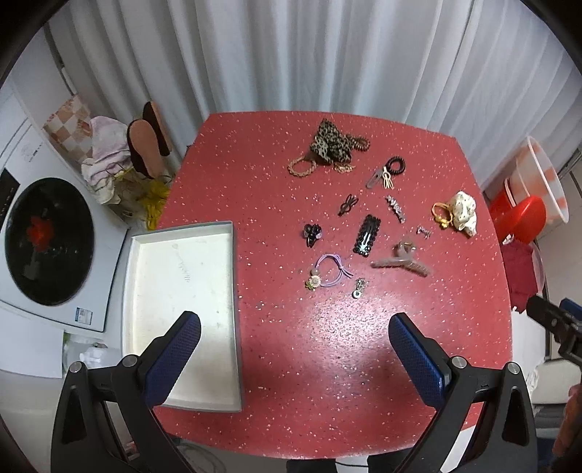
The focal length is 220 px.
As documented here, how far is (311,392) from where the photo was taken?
28.2 centimetres

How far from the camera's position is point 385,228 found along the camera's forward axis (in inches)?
15.22

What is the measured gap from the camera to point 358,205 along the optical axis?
1.333ft

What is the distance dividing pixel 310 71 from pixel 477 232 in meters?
0.694

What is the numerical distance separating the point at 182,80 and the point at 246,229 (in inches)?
28.41

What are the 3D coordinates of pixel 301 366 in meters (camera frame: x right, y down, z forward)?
(0.011, 0.173, 0.298)

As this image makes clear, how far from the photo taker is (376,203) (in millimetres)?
408

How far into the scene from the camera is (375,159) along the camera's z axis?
1.503 feet

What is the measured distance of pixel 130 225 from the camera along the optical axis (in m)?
1.042

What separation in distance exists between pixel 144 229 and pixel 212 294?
99.6cm

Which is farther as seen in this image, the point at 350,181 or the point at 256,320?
the point at 350,181

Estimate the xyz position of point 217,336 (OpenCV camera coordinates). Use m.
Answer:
(-0.115, 0.133, 0.312)

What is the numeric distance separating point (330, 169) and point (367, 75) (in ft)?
1.460

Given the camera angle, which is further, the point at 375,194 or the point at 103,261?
the point at 103,261

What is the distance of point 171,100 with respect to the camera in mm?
657

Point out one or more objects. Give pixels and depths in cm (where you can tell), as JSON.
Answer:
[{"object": "black snap clip", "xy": [366, 239], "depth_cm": 37.1}, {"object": "purple hair tie", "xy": [329, 271]}, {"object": "leopard scrunchie", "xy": [329, 143], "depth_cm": 43.0}, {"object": "red speckled table", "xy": [327, 364], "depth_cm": 29.9}, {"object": "washing machine", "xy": [44, 240]}, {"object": "empty white tray", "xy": [182, 298], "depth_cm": 33.3}]

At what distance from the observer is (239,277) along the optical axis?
35.5 centimetres

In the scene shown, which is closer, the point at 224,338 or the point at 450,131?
the point at 224,338
